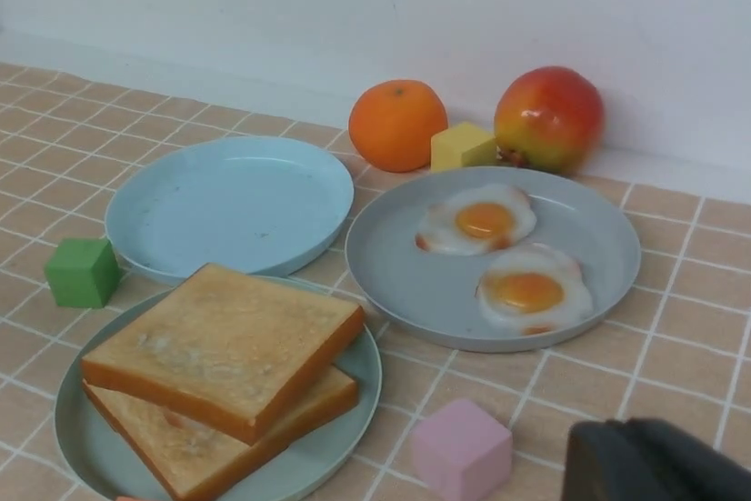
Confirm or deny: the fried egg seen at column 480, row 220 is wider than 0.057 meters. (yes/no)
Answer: yes
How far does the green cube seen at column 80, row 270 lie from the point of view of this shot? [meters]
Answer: approx. 0.542 meters
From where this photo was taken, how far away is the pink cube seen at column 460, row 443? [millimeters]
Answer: approx. 395 millimeters
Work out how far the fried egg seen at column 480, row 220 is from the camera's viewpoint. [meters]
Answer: approx. 0.574 meters
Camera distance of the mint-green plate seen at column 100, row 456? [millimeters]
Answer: approx. 457 millimeters
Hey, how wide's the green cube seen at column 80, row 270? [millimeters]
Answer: approx. 50 millimeters
